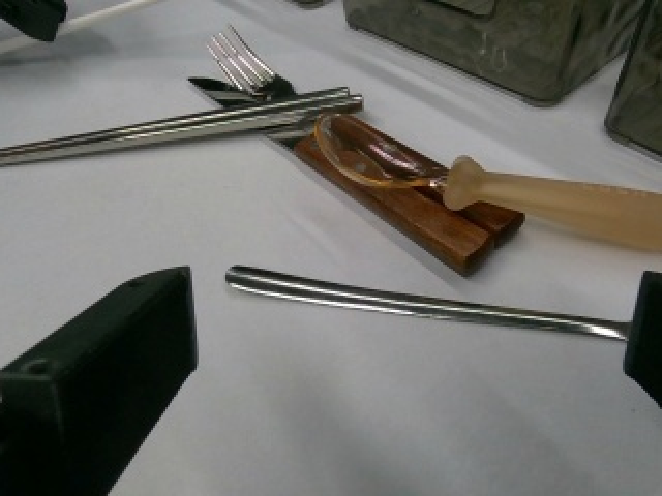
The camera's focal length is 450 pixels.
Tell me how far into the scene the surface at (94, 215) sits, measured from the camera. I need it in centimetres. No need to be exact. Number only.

20

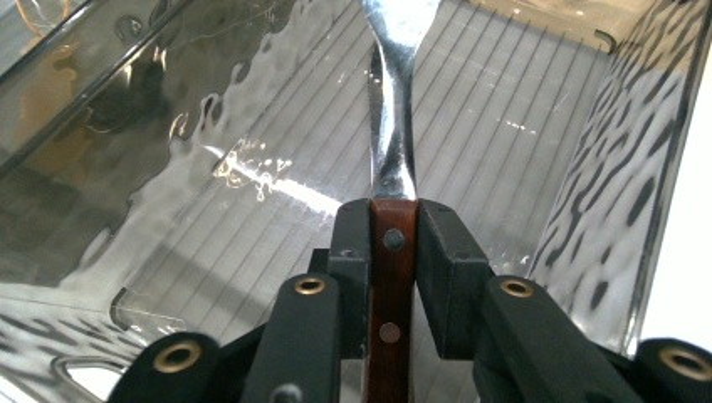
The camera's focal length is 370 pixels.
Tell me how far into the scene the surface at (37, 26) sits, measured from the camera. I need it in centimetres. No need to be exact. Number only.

21

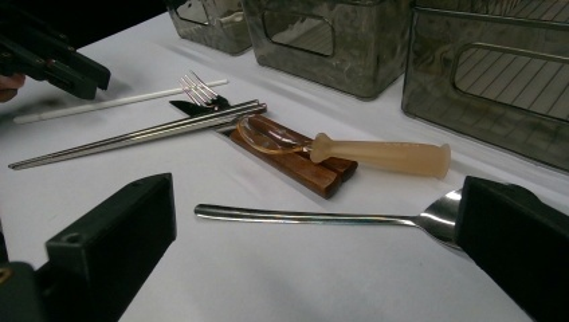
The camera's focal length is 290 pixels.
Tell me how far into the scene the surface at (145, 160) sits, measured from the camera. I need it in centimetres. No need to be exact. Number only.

24

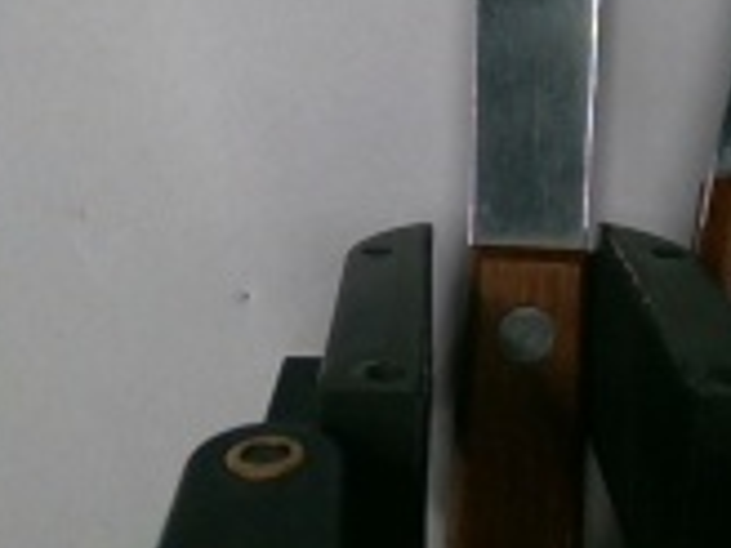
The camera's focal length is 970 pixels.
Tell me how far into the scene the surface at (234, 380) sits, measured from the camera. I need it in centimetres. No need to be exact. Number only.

11

